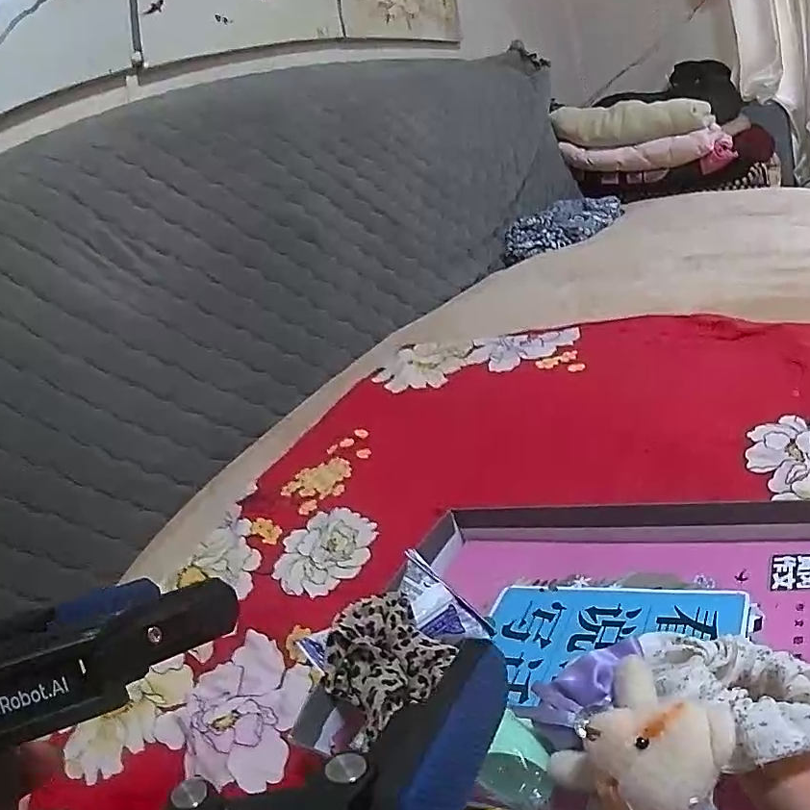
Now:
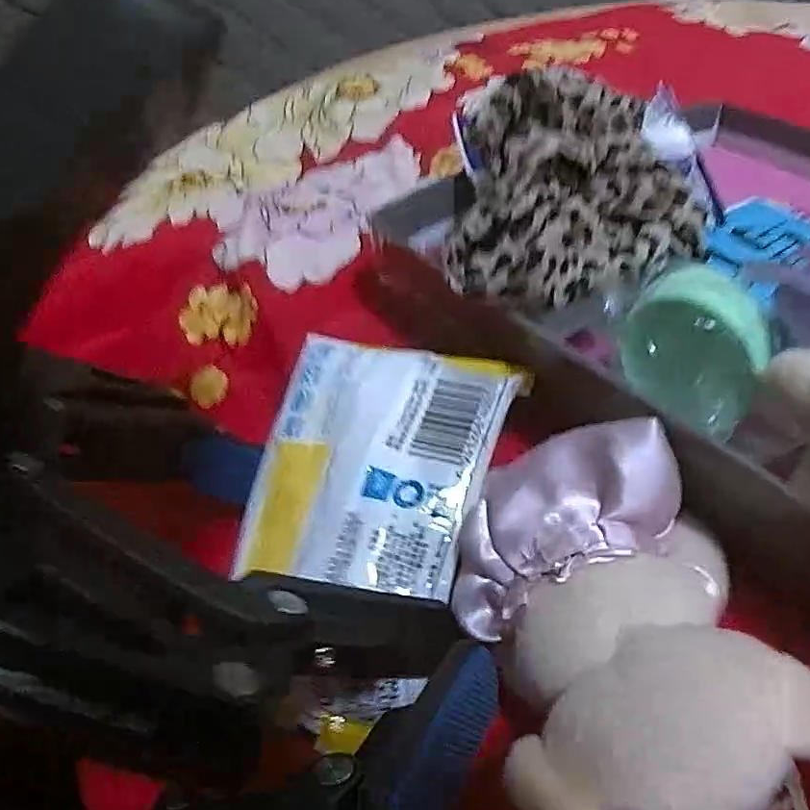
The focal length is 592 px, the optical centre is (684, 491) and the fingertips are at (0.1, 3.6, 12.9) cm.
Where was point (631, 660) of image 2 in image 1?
out of view
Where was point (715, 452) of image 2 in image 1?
out of view
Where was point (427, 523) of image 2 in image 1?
out of view
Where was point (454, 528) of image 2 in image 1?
out of view
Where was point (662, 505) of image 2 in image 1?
out of view
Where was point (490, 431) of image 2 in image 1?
out of view
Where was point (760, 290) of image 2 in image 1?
[526, 723]
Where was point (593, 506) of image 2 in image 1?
out of view
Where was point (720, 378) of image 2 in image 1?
[531, 780]
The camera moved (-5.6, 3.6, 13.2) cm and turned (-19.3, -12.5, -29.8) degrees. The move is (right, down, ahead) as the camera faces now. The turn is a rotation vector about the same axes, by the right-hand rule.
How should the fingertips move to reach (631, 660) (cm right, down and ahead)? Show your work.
Same point in image 1: out of view, so can't triangulate
Depth ≈ 10.0 cm
Right of the camera = (x - centre x) * depth / focal length = (631 - 684) * 10.0 / 592 = -0.9 cm
Down from the camera = (y - centre y) * depth / focal length = (660 - 491) * 10.0 / 592 = 2.9 cm
Offset = (right, down, depth) - fingertips = (-0.9, 2.9, 10.0) - (0.1, 3.6, 12.9) = (-1.0, -0.7, -2.9) cm
Would the fingertips close on that exact spot? maybe
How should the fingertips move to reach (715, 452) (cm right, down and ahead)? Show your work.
Same point in image 1: out of view, so can't triangulate
Depth ≈ 12.4 cm
Right of the camera = (x - centre x) * depth / focal length = (715 - 684) * 12.4 / 592 = 0.6 cm
Down from the camera = (y - centre y) * depth / focal length = (452 - 491) * 12.4 / 592 = -0.8 cm
Offset = (right, down, depth) - fingertips = (0.6, -0.8, 12.4) - (0.1, 3.6, 12.9) = (0.5, -4.4, -0.5) cm
Would the fingertips close on that exact spot? no
